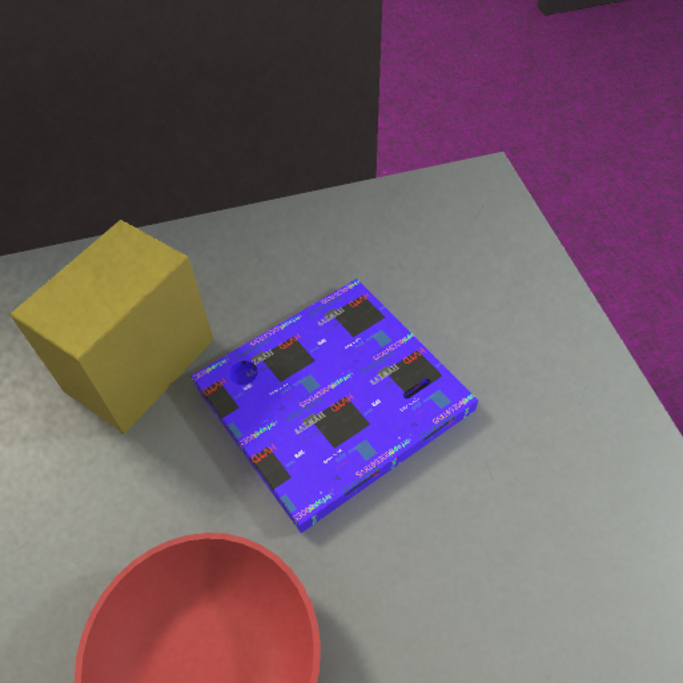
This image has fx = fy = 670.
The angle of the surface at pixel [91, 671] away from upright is 28 degrees.
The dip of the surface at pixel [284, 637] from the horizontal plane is 39 degrees.
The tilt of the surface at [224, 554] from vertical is 34 degrees.
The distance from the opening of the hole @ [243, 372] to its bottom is 8 millimetres.
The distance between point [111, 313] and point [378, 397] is 151 millimetres.
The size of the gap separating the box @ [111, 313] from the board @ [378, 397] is 12 millimetres.
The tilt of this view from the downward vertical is 35 degrees.
